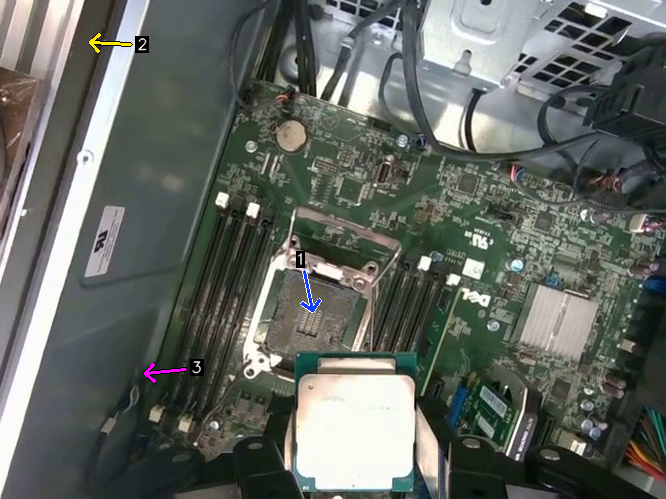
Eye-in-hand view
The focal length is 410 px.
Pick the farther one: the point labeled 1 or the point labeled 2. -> point labeled 1
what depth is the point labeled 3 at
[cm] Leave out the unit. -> 27.9
